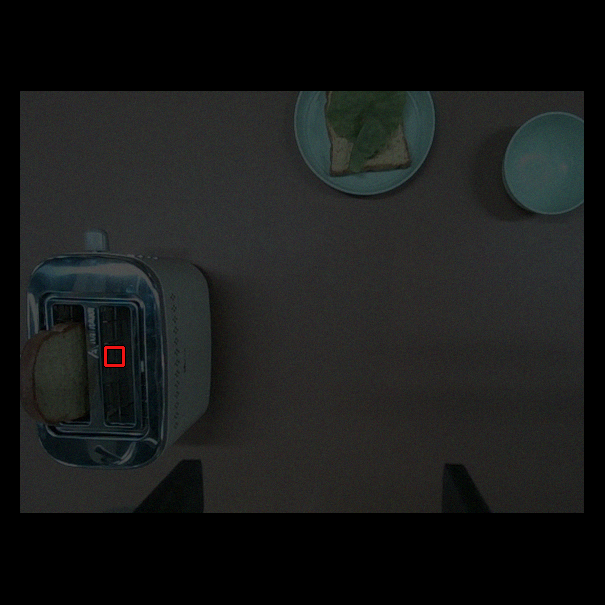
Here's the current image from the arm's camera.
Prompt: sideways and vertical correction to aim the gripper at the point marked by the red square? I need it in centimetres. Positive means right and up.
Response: (-26.0, 0.6)

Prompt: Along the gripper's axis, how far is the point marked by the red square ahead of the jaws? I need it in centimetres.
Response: 30.3

